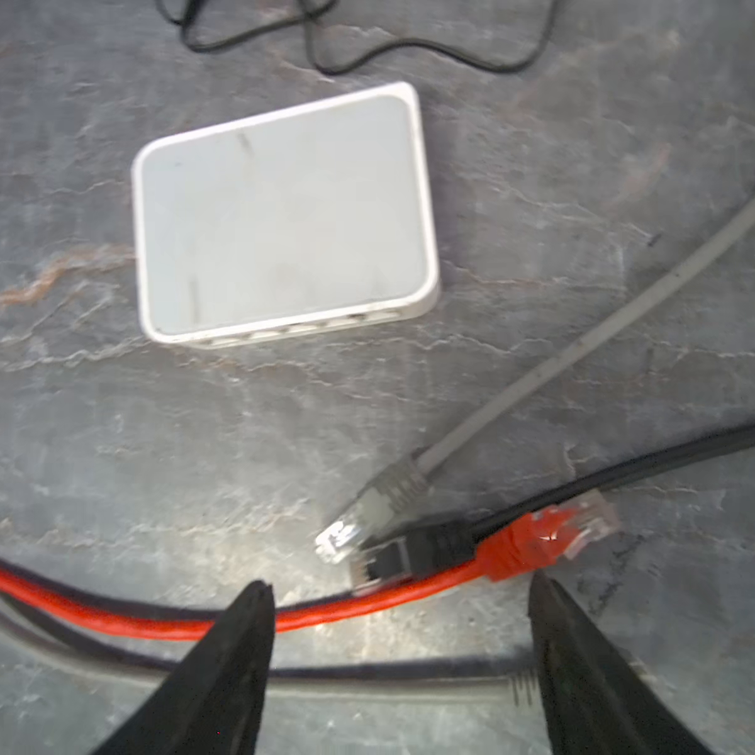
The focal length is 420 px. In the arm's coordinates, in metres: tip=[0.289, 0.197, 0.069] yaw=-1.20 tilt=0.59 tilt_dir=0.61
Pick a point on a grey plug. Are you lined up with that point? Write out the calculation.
Grey plug: pixel (367, 516)
Going straight down, the gripper lands at: (419, 544)
Offset right in the image ~ -0.021 m
Offset up in the image ~ 0.005 m
Image right, in the arm's axes = (cos(yaw), sin(yaw)) = (cos(-1.20), sin(-1.20)) = (0.362, -0.932)
Image up, in the arm's axes = (-sin(yaw), cos(yaw)) = (0.932, 0.362)
Move = offset right * image right + offset up * image up = -0.021 * (0.362, -0.932) + 0.005 * (0.932, 0.362) = (-0.003, 0.021) m
Goal = tip + move = (0.289, 0.197) + (-0.003, 0.021) = (0.286, 0.218) m
Distance to move = sqrt((-0.003)**2 + 0.021**2) = 0.021 m
Lined up (within 0.02 m)? 0.021 >= 0.02, so no
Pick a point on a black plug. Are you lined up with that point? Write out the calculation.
Black plug: pixel (400, 549)
Going straight down, the gripper lands at: (419, 544)
Offset right in the image ~ -0.007 m
Offset up in the image ~ -0.002 m
Image right, in the arm's axes = (cos(yaw), sin(yaw)) = (cos(-1.20), sin(-1.20)) = (0.362, -0.932)
Image up, in the arm's axes = (-sin(yaw), cos(yaw)) = (0.932, 0.362)
Move = offset right * image right + offset up * image up = -0.007 * (0.362, -0.932) + (-0.002) * (0.932, 0.362) = (-0.004, 0.006) m
Goal = tip + move = (0.289, 0.197) + (-0.004, 0.006) = (0.285, 0.203) m
Distance to move = sqrt((-0.004)**2 + 0.006**2) = 0.007 m
Lined up (within 0.02 m)? 0.007 < 0.02, so yes
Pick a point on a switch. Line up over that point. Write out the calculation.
Switch: pixel (282, 216)
Going straight down, the gripper lands at: (419, 544)
Offset right in the image ~ -0.044 m
Offset up in the image ~ 0.101 m
Image right, in the arm's axes = (cos(yaw), sin(yaw)) = (cos(-1.20), sin(-1.20)) = (0.362, -0.932)
Image up, in the arm's axes = (-sin(yaw), cos(yaw)) = (0.932, 0.362)
Move = offset right * image right + offset up * image up = -0.044 * (0.362, -0.932) + 0.101 * (0.932, 0.362) = (0.078, 0.078) m
Goal = tip + move = (0.289, 0.197) + (0.078, 0.078) = (0.367, 0.275) m
Distance to move = sqrt(0.078**2 + 0.078**2) = 0.110 m
Lined up already (within 0.02 m)? 0.110 >= 0.02, so no
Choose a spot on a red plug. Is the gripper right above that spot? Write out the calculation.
Red plug: pixel (551, 532)
Going straight down, the gripper lands at: (419, 544)
Offset right in the image ~ 0.039 m
Offset up in the image ~ 0.007 m
Image right, in the arm's axes = (cos(yaw), sin(yaw)) = (cos(-1.20), sin(-1.20)) = (0.362, -0.932)
Image up, in the arm's axes = (-sin(yaw), cos(yaw)) = (0.932, 0.362)
Move = offset right * image right + offset up * image up = 0.039 * (0.362, -0.932) + 0.007 * (0.932, 0.362) = (0.021, -0.034) m
Goal = tip + move = (0.289, 0.197) + (0.021, -0.034) = (0.310, 0.163) m
Distance to move = sqrt(0.021**2 + (-0.034)**2) = 0.040 m
Lined up (within 0.02 m)? 0.040 >= 0.02, so no
